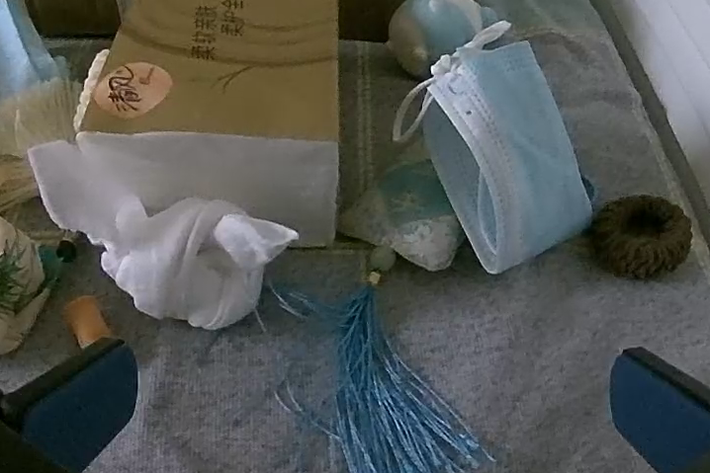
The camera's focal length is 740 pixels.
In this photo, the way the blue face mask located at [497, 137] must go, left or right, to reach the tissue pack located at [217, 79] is left.
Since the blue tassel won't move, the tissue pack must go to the right in the image to meet it.
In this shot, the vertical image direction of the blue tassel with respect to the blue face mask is down.
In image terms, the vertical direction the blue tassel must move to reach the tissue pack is up.
